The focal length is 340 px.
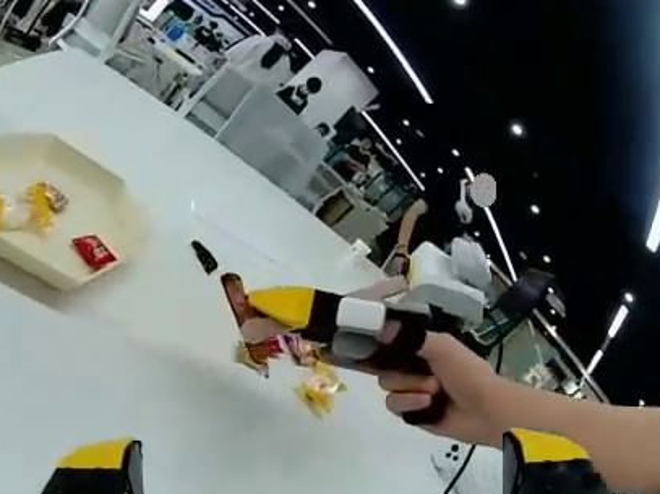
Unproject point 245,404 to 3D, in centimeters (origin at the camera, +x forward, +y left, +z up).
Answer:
(29.1, 8.0, -14.8)

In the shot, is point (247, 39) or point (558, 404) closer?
point (558, 404)

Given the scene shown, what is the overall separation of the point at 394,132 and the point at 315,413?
17.305 feet

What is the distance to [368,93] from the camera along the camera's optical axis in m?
4.997

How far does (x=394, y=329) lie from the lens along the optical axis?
0.235 meters

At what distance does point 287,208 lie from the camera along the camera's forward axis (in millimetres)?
1101

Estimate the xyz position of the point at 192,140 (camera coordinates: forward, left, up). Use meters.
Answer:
(0.843, 0.368, 0.297)

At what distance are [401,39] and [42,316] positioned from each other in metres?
4.667

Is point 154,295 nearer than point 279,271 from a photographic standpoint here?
Yes

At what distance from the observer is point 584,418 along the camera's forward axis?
7.24 inches

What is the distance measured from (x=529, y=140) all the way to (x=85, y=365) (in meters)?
4.403

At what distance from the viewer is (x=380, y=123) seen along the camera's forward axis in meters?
5.107

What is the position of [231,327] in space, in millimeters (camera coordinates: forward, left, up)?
(370, 113, -91)

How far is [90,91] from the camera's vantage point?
1.743 ft

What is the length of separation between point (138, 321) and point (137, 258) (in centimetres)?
9.1

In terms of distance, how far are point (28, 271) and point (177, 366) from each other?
152 millimetres

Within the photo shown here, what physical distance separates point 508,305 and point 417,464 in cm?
204.2

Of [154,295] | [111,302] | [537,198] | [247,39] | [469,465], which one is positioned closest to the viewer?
[111,302]

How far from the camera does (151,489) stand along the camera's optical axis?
0.500 ft

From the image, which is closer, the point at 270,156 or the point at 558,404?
the point at 558,404

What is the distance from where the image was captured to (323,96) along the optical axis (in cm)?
493.0

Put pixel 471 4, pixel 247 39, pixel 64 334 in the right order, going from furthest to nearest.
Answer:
pixel 471 4 → pixel 247 39 → pixel 64 334

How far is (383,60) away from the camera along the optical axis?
4.774 m
